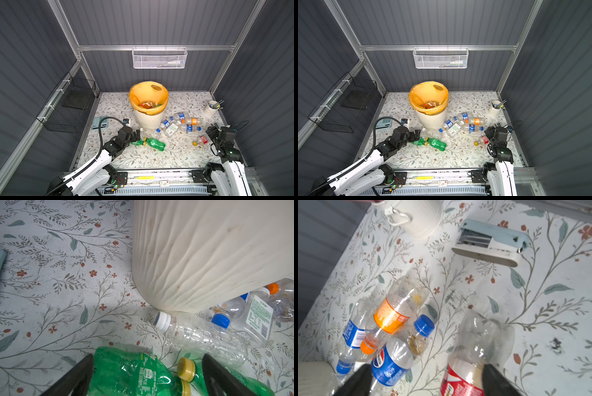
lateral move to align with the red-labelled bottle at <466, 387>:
right 42mm
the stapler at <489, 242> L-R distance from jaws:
right 91mm
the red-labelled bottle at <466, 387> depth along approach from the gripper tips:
32mm
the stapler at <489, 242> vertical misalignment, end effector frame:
up 45mm
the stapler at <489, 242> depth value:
211mm
